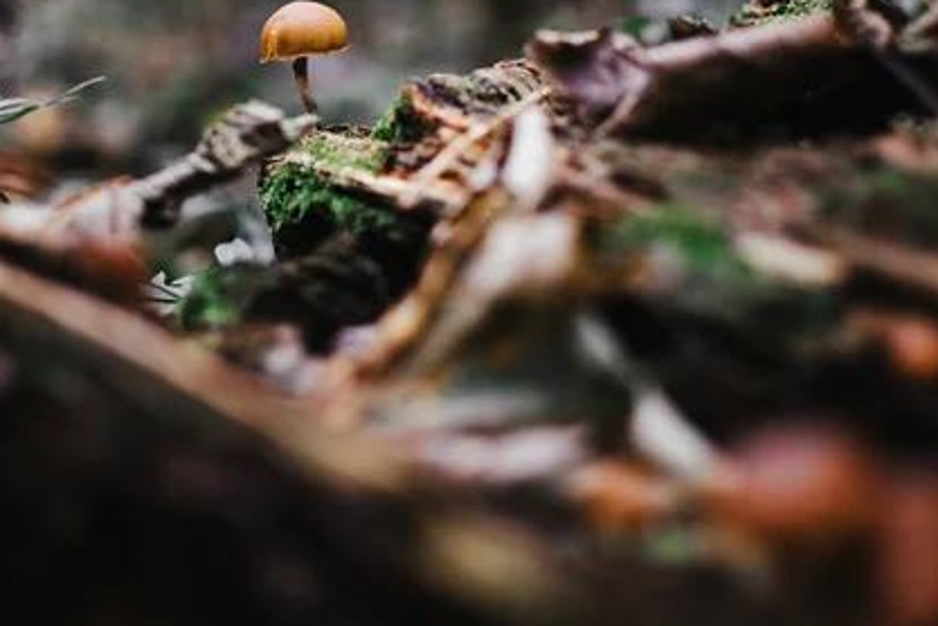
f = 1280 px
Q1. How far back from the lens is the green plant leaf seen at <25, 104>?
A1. 29 centimeters

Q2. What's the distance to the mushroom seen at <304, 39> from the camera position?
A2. 31 centimeters

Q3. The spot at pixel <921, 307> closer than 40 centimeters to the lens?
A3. Yes

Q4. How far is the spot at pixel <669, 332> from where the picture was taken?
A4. 20 centimeters

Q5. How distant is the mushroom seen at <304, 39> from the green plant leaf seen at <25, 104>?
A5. 7 centimeters

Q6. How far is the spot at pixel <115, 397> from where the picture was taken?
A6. 18 centimeters

